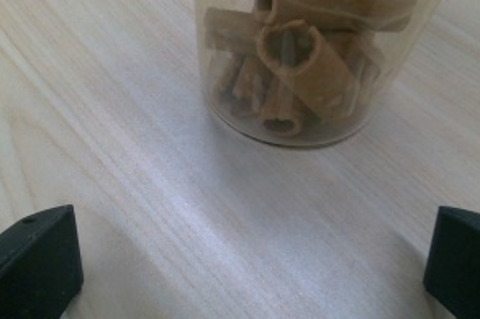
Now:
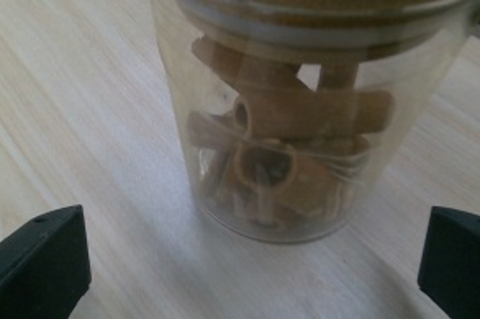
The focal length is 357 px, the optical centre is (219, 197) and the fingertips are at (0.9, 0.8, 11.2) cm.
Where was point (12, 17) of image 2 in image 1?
out of view
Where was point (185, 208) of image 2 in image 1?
[199, 116]
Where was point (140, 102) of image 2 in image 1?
[150, 19]
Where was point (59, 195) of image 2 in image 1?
[69, 102]
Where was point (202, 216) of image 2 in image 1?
[215, 123]
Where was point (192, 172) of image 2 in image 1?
[206, 79]
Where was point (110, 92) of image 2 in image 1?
[119, 9]
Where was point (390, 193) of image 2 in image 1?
[401, 108]
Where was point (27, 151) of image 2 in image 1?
[33, 61]
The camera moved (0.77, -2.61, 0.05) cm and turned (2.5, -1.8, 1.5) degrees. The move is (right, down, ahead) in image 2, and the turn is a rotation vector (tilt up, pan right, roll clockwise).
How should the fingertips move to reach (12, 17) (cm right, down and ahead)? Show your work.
Same point in image 1: out of view, so can't triangulate
Estimated depth ≈ 18.2 cm
Right of the camera ≈ -10.7 cm
Down from the camera ≈ -9.3 cm
Offset = (right, down, depth) − fingertips = (-10.7, -9.3, 18.2) − (0.9, 0.8, 11.2) = (-11.6, -10.1, 7.0) cm
Would closing now pinch that exact spot? no
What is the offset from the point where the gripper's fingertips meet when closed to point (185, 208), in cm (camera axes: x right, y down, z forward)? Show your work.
Same point in image 1: (199, 116)
Lens distortion: small
With the camera's turn undone = (199, 116) rotated by (-2.5, 1.8, -1.5) degrees = (208, 133)
Disparity in y = 133 − 208 = -75 px
Pixels from centre = 133 − 197 = -64 px
Depth = (focal length × move down − pixels from centre × move ahead) / disparity = (357 × (-2.61) − (-64) × 0.05) / (-75) = (-931.77 − (-3.2)) / (-75) = -928.57 / (-75) = 12.4 cm
Right of the camera = (x − centre x) × depth / focal length = (185 − 219) × 12.4 / 357 = -1.2 cm
Down from the camera = (y − centre y) × depth / focal length = (208 − 197) × 12.4 / 357 = 0.4 cm
Offset = (right, down, depth) − fingertips = (-1.2, 0.4, 12.4) − (0.9, 0.8, 11.2) = (-2.1, -0.4, 1.2) cm
Would closing now pinch that exact spot? maybe
